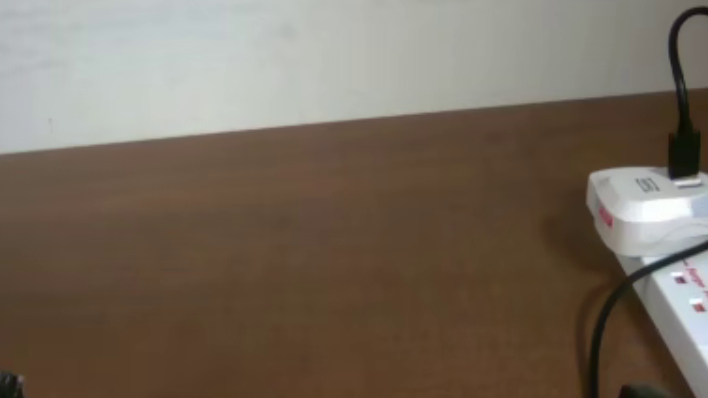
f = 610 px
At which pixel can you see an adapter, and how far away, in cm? [661, 205], 33.8 cm
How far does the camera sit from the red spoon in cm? I don't see the red spoon anywhere in the frame.
